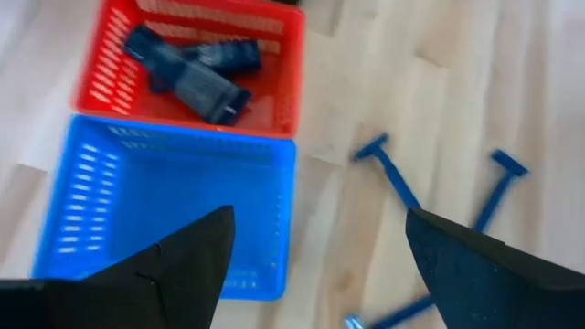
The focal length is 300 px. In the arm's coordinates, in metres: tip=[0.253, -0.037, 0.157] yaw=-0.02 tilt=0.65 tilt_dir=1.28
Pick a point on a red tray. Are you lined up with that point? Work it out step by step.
Red tray: at (270, 102)
Going straight down, the gripper lands at: (279, 233)
Error right in the picture ≈ -0.005 m
Error up in the picture ≈ 0.124 m
Picture right, in the arm's axes = (cos(yaw), sin(yaw)) = (cos(-0.02), sin(-0.02)) = (1.000, -0.020)
Picture up, in the arm's axes = (-sin(yaw), cos(yaw)) = (0.020, 1.000)
Move = error right * picture right + error up * picture up = -0.005 * (1.000, -0.020) + 0.124 * (0.020, 1.000) = (-0.003, 0.124) m
New position = tip + move = (0.253, -0.037) + (-0.003, 0.124) = (0.250, 0.087) m
Distance to move = sqrt((-0.003)^2 + 0.124^2) = 0.124 m
Lined up (within 0.02 m)? 0.124 >= 0.02, so no
